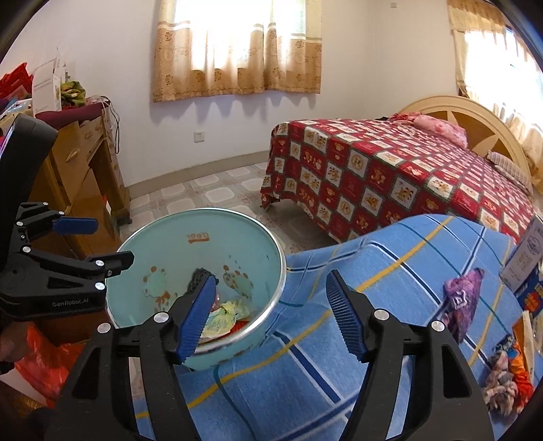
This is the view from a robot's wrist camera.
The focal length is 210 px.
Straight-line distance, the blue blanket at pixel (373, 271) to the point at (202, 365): 20 centimetres.
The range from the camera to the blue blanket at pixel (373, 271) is 20 centimetres.
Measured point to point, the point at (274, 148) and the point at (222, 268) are 83 centimetres apart.
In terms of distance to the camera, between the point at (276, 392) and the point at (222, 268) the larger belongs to the point at (222, 268).
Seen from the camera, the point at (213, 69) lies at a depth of 117 centimetres.
